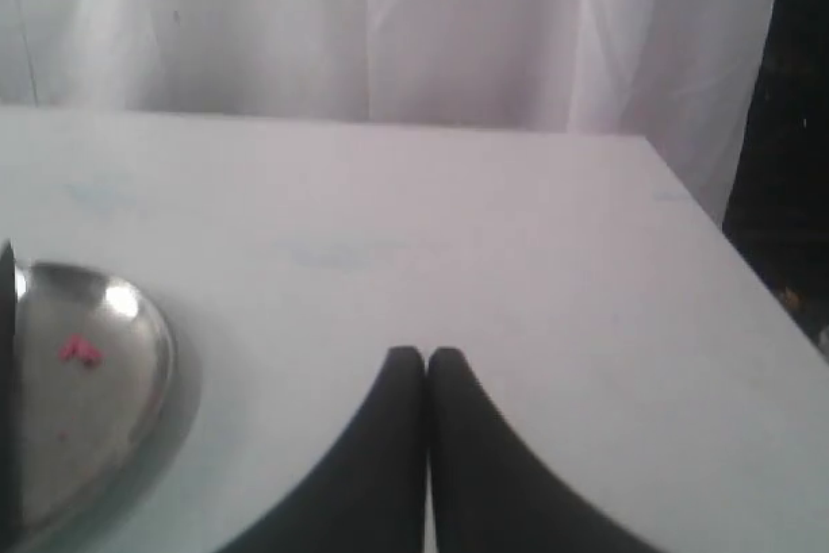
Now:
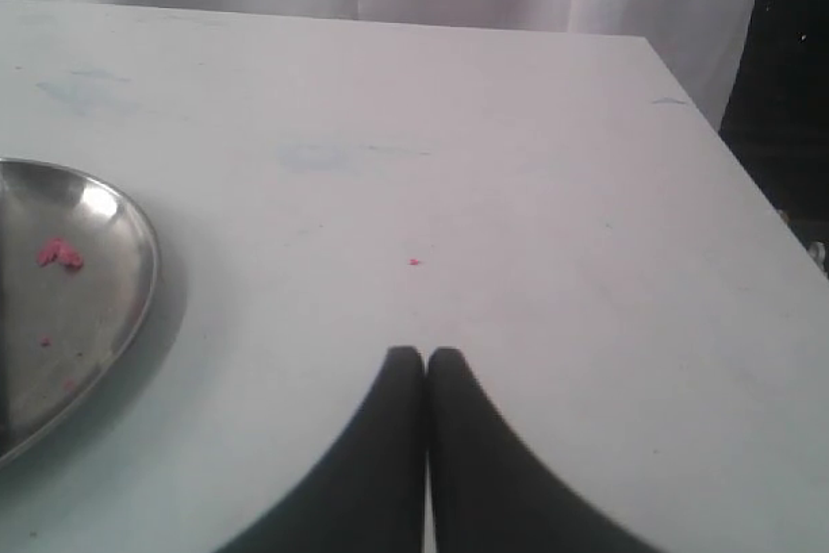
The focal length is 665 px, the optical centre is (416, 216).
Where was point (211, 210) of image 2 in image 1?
[227, 304]
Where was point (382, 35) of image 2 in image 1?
[392, 137]
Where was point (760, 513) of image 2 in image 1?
out of view
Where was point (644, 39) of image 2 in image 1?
[644, 139]
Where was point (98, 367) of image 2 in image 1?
[112, 460]
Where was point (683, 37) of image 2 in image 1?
[681, 136]
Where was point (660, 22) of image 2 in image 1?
[658, 122]
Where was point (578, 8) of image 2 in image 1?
[578, 110]
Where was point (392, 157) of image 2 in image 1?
[404, 251]
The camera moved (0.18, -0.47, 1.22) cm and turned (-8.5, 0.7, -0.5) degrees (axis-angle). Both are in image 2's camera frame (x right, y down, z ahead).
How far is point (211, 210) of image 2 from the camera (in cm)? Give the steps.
In image 1: (227, 304)
Lens distortion: small
Without the rotation = (227, 304) rotated by (8.5, -0.7, 0.5) degrees = (219, 203)
Parallax in x = 219 - 211 = 8 px, too small to triangulate
Depth by eye ≈ 43.0 cm
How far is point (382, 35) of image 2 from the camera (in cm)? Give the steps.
In image 1: (392, 137)
Lens distortion: small
Without the rotation = (392, 137) rotated by (8.5, -0.7, 0.5) degrees = (384, 34)
Parallax in x = 384 - 382 = 2 px, too small to triangulate
Depth by eye ≈ 69.1 cm
